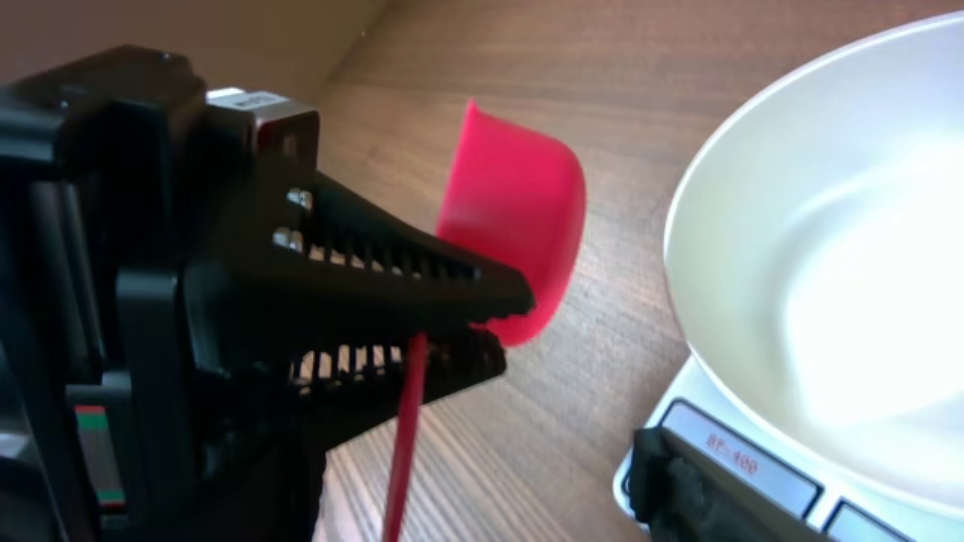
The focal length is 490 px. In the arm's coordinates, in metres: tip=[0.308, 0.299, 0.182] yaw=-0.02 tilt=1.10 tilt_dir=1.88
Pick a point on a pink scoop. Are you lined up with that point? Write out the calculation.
Pink scoop: pixel (514, 208)
Spot straight below the gripper: (695, 528)
Offset right in the picture ~ 0.001 m
Offset up in the picture ~ 0.073 m
Picture right, in the arm's axes = (cos(yaw), sin(yaw)) = (cos(-0.02), sin(-0.02)) = (1.000, -0.020)
Picture up, in the arm's axes = (-sin(yaw), cos(yaw)) = (0.020, 1.000)
Move = offset right * picture right + offset up * picture up = 0.001 * (1.000, -0.020) + 0.073 * (0.020, 1.000) = (0.002, 0.073) m
Goal = tip + move = (0.308, 0.299) + (0.002, 0.073) = (0.310, 0.372) m
Length of the move = sqrt(0.002**2 + 0.073**2) = 0.073 m
Lined up (within 0.02 m)? 0.073 >= 0.02, so no
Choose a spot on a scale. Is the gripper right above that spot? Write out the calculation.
Scale: pixel (821, 496)
Spot straight below the gripper: (695, 528)
Offset right in the picture ~ 0.055 m
Offset up in the picture ~ 0.008 m
Picture right, in the arm's axes = (cos(yaw), sin(yaw)) = (cos(-0.02), sin(-0.02)) = (1.000, -0.020)
Picture up, in the arm's axes = (-sin(yaw), cos(yaw)) = (0.020, 1.000)
Move = offset right * picture right + offset up * picture up = 0.055 * (1.000, -0.020) + 0.008 * (0.020, 1.000) = (0.055, 0.007) m
Goal = tip + move = (0.308, 0.299) + (0.055, 0.007) = (0.363, 0.306) m
Length of the move = sqrt(0.055**2 + 0.007**2) = 0.055 m
Lined up (within 0.02 m)? 0.055 >= 0.02, so no
